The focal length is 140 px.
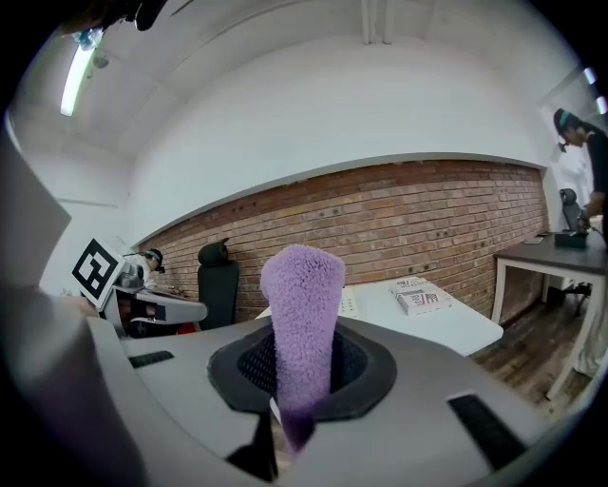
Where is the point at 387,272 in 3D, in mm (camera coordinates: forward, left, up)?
(766, -476, -179)

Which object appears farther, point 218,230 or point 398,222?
point 218,230

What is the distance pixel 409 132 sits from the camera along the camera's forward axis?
59.3 cm

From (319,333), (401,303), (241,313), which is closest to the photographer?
(319,333)

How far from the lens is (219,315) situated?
74.4 cm

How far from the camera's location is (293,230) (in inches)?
35.50

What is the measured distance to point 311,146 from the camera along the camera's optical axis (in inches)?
28.45

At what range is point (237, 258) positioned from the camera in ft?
3.309

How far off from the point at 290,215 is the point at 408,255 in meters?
0.767

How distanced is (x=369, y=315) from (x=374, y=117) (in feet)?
3.352

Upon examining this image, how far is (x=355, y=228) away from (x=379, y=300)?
41.7 cm

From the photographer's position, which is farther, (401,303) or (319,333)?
(401,303)

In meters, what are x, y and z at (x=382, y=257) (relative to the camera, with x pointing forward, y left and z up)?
(0.774, -0.445, -0.089)

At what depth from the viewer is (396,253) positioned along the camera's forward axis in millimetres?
754

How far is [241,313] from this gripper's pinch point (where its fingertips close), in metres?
1.147

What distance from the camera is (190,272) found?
115.9cm

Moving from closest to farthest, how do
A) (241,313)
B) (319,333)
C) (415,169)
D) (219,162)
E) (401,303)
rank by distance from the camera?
(319,333), (401,303), (415,169), (219,162), (241,313)

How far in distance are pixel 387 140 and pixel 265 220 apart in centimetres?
88.9

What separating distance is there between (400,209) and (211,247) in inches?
47.30

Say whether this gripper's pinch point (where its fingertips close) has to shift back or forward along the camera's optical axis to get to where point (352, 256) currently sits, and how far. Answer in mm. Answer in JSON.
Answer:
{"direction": "forward", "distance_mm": 709}

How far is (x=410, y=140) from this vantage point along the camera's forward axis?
595mm

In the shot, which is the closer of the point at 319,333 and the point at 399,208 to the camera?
the point at 319,333

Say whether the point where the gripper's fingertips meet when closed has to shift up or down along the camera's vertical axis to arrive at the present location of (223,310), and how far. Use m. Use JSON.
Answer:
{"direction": "down", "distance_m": 0.353}

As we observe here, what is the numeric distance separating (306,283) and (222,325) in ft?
3.104

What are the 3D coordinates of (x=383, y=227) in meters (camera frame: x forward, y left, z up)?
(0.773, -0.451, 0.082)

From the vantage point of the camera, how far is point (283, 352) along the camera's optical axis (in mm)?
61

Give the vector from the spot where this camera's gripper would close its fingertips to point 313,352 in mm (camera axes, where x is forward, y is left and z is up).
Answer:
(-47, -10, 0)
